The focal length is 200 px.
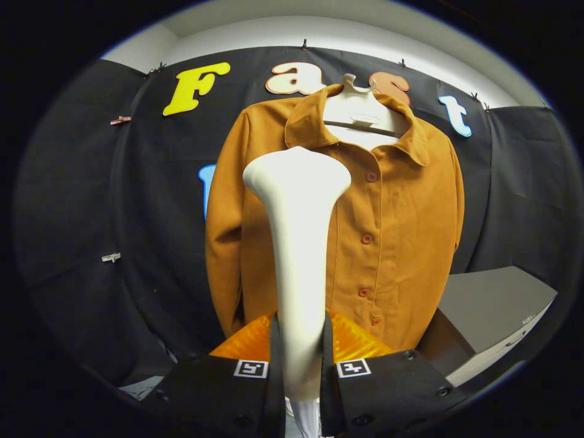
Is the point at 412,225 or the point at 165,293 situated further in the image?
the point at 165,293

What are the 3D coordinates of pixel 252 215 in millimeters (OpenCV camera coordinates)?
(-55, -6, 273)

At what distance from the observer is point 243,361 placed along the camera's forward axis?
2.49 inches

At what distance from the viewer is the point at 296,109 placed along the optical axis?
0.259m

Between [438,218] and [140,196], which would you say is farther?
[140,196]

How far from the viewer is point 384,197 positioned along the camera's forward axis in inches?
10.64

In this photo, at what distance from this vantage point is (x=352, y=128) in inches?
10.75

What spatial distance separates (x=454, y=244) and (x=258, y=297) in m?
0.352

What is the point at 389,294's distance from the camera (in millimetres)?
278

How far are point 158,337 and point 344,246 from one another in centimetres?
132.7

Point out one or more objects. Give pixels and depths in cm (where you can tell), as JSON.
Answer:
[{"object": "brown buttoned shirt", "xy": [396, 232], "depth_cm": 27.2}, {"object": "white garment steamer", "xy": [298, 243], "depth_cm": 11.4}, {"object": "white hanger", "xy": [358, 109]}]

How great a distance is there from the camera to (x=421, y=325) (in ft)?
0.881

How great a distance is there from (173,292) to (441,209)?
3.239 feet

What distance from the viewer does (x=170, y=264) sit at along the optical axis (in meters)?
0.688

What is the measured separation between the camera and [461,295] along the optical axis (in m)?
0.291

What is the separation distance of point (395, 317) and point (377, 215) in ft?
0.708

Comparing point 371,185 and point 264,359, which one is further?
point 371,185

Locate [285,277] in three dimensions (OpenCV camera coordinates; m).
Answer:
(-0.004, 0.039, 0.113)
